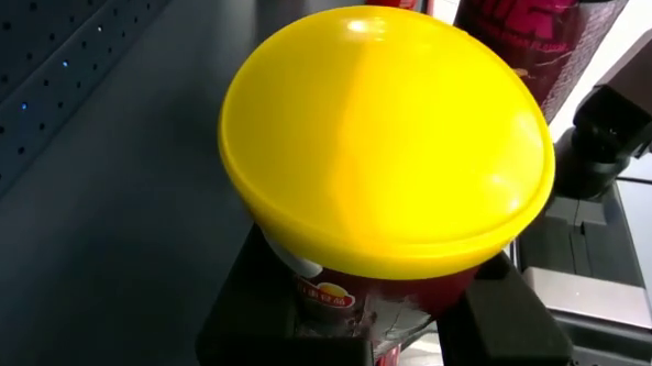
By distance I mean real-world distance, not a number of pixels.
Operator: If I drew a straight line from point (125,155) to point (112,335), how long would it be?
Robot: I get 5.7 in.
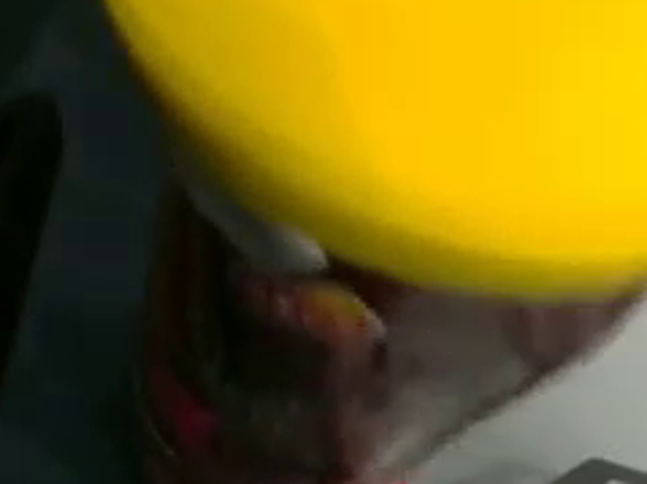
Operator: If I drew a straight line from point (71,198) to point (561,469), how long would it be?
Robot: I get 40.1 in.
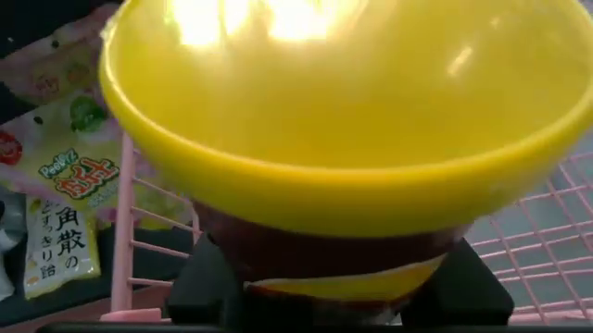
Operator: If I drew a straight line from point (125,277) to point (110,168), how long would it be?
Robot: I get 7.3 in.
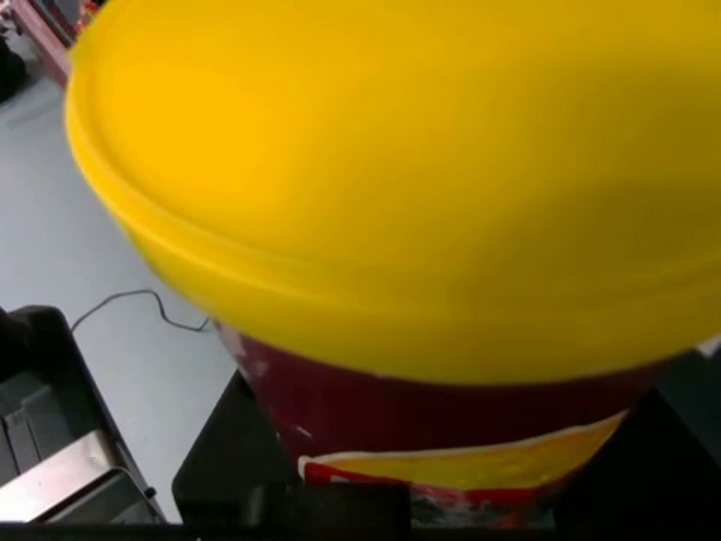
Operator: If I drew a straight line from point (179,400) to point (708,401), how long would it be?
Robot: I get 55.3 in.
